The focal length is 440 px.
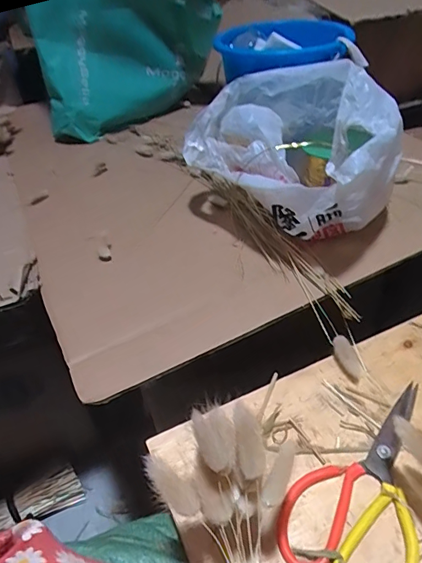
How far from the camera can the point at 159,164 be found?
827 millimetres

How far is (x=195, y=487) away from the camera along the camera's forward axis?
0.275 m

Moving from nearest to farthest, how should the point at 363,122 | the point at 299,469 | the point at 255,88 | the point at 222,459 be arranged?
1. the point at 222,459
2. the point at 299,469
3. the point at 363,122
4. the point at 255,88

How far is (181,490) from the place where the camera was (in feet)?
0.901

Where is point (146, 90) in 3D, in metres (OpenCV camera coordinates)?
(-0.142, -0.419, 0.955)

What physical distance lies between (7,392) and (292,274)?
0.570 metres

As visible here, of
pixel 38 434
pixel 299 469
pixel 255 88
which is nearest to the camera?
pixel 299 469

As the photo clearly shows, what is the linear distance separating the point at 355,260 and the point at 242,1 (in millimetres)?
915

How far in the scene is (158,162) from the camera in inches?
32.69

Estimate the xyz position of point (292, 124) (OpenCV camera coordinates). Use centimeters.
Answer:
(11.4, -22.1, 61.3)

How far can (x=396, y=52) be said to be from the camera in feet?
3.038

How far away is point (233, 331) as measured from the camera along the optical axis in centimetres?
47.0

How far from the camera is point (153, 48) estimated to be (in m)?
0.886

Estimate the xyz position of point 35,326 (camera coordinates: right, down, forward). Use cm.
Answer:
(-28.7, 7.4, 71.3)

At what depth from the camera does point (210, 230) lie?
2.055 feet

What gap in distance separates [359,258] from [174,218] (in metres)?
0.277

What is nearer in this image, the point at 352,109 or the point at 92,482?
the point at 352,109

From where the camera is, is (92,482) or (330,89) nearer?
(330,89)

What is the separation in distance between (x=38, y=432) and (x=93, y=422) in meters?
0.117

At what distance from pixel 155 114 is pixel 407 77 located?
1.876ft

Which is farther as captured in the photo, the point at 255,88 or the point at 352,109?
the point at 255,88

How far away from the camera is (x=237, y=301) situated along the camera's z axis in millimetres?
504

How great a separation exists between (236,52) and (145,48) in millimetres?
292
